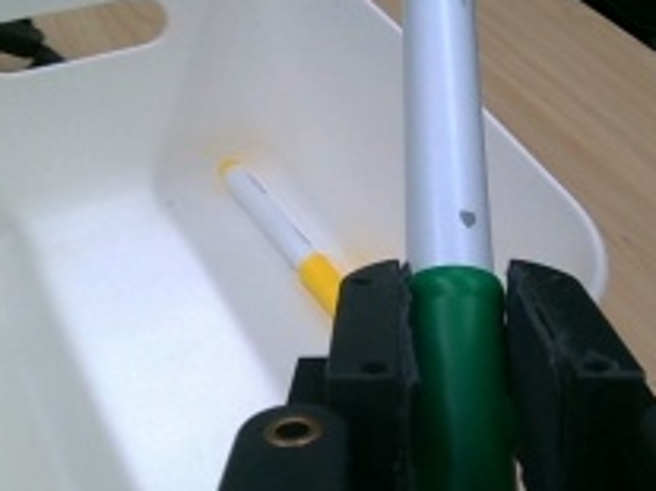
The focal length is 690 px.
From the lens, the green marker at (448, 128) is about 120 mm away.
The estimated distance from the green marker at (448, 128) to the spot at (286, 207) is 256 mm.
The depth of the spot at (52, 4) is 306 mm.
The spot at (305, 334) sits 330 mm from the camera.
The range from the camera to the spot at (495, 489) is 82 mm.
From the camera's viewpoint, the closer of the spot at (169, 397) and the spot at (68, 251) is the spot at (169, 397).
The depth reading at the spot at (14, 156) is 343 mm.
